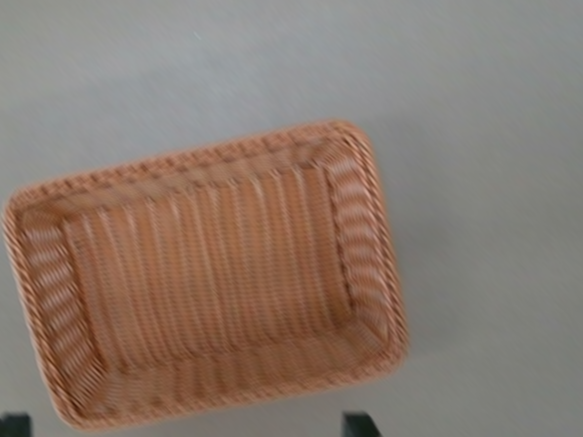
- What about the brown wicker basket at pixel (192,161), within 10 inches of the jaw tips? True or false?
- False.
